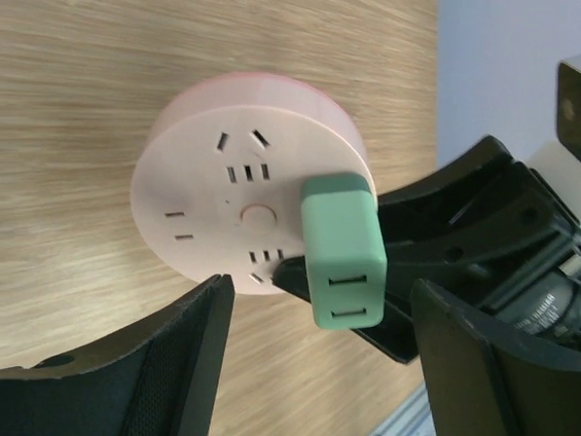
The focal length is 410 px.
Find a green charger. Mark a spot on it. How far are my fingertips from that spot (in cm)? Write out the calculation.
Where the fingertips would meet: pixel (320, 290), depth ≈ 14.9 cm
Green charger: pixel (346, 253), depth ≈ 13.0 cm
Forward = object depth − fingertip depth = 13.0 − 14.9 = -1.9 cm
Right of the fingertips ≈ 0.8 cm
Down from the fingertips ≈ -1.4 cm
Total distance = √(forward² + right² + down²) = √((-1.9)² + 0.8² + (-1.4)²) = 2.5 cm
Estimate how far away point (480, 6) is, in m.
0.512
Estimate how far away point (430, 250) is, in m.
0.173
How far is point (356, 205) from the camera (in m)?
0.142
